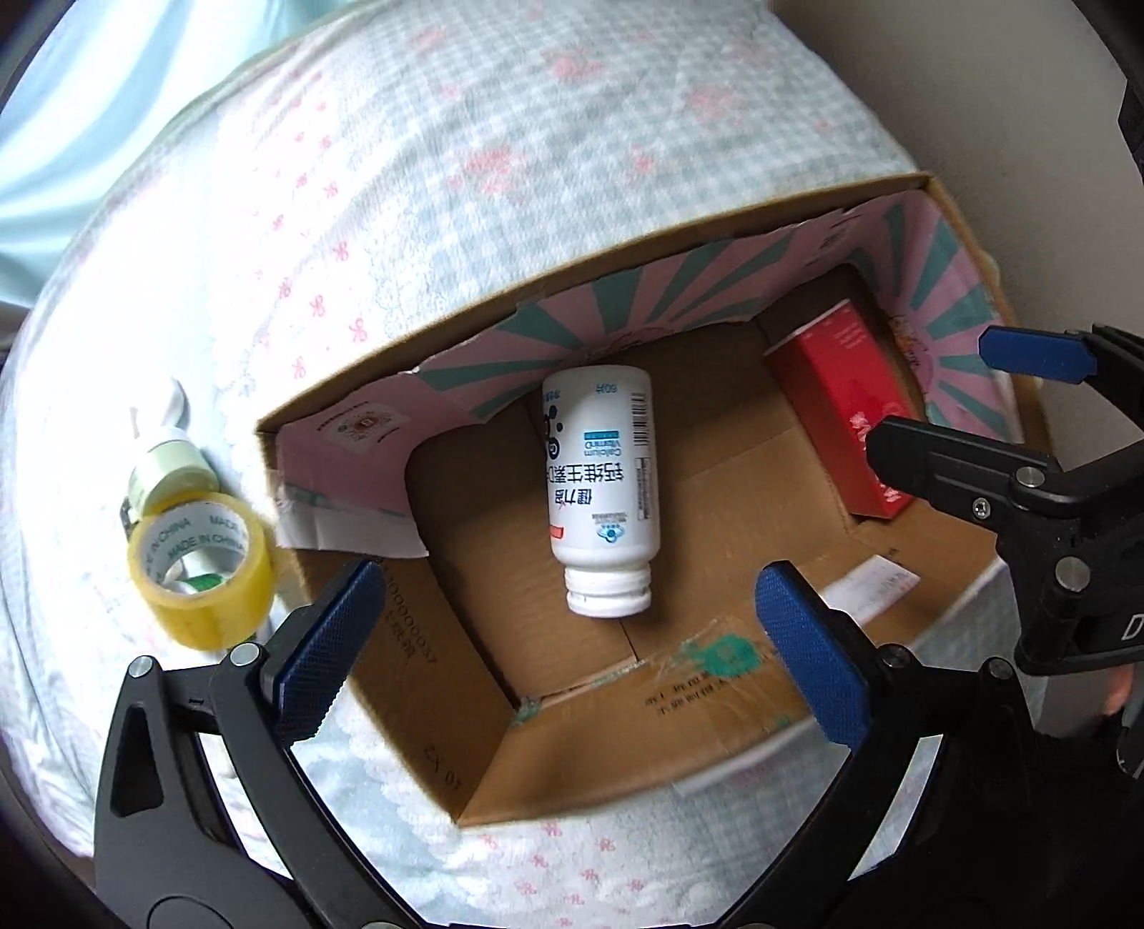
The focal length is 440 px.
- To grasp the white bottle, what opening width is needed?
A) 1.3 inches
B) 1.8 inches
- B)
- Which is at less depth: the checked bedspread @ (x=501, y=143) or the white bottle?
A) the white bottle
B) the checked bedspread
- A)
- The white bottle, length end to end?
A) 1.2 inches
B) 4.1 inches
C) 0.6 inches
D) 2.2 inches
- B)
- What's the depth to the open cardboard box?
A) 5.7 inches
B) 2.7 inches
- A)
